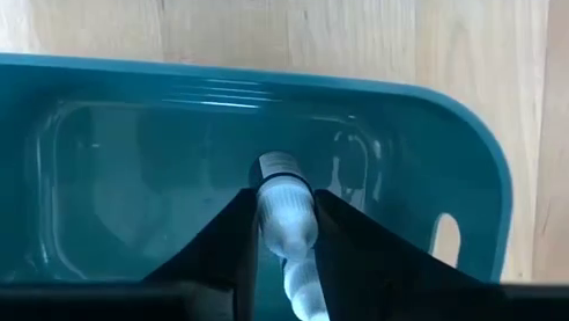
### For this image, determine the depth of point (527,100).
Approx. 0.147 metres

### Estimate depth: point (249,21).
Approx. 0.135 metres

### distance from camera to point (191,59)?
Approx. 0.137 metres

